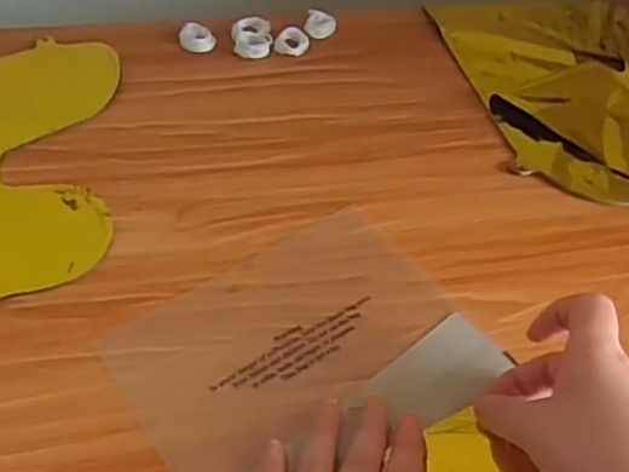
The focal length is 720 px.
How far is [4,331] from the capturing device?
0.418 m

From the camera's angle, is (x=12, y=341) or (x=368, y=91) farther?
(x=368, y=91)

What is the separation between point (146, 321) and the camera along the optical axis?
1.404 ft

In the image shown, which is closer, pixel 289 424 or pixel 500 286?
pixel 289 424

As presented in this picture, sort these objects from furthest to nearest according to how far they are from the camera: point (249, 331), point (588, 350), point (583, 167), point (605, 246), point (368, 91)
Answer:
point (368, 91) → point (583, 167) → point (605, 246) → point (249, 331) → point (588, 350)

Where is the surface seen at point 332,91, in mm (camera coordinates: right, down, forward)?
(15, -119, 590)

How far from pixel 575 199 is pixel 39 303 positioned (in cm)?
36.8

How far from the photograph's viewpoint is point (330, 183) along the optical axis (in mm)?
516

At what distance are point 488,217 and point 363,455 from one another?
0.674 feet

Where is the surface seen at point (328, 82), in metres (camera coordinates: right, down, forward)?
(0.012, -0.128, 0.597)

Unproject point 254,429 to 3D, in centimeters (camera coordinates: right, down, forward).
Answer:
(-3.2, 10.4, 38.4)

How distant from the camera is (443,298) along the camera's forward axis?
0.446 m

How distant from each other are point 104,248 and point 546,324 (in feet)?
0.906

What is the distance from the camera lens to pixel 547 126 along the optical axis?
0.557 m

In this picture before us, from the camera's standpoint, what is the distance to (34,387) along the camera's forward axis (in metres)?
0.395

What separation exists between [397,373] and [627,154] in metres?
0.274

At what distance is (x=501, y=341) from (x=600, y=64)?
0.993ft

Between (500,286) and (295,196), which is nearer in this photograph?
(500,286)

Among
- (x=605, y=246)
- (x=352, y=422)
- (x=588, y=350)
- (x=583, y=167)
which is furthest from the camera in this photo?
(x=583, y=167)

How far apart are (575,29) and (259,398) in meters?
0.466

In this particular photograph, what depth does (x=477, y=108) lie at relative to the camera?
579 millimetres

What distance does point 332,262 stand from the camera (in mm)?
468

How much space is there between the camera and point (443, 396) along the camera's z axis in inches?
15.69
